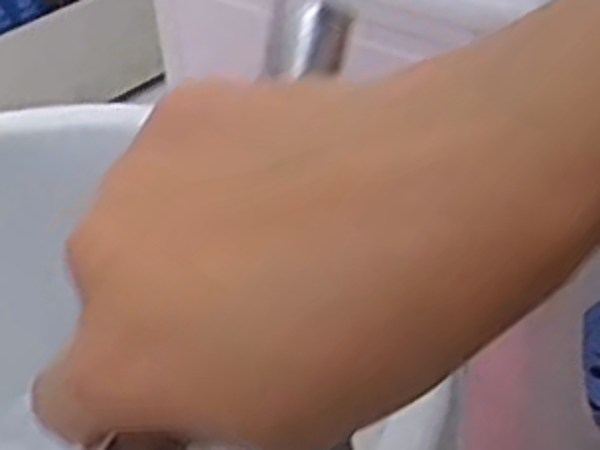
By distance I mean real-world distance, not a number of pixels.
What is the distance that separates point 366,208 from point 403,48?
1.385ft

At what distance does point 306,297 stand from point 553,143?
2.09 inches

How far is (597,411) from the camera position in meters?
0.75

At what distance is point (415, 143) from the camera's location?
0.20 m

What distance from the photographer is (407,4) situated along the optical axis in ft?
1.92

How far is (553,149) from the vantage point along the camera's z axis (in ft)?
0.66

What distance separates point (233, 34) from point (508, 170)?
20.42 inches

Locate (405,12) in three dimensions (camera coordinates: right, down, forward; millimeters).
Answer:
(56, -112, 587)

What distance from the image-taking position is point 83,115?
52.9cm

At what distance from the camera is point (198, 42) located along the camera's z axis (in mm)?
732

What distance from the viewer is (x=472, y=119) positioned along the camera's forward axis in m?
0.20

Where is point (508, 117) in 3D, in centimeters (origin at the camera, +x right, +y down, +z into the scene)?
(3.8, -2.0, 20.2)

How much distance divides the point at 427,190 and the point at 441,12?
399 mm

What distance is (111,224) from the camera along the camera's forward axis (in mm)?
211

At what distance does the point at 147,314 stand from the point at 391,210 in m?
0.05

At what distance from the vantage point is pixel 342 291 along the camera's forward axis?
19.8cm

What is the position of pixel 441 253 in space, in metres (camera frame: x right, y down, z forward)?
(0.025, 0.005, 0.196)

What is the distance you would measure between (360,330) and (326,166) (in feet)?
0.10
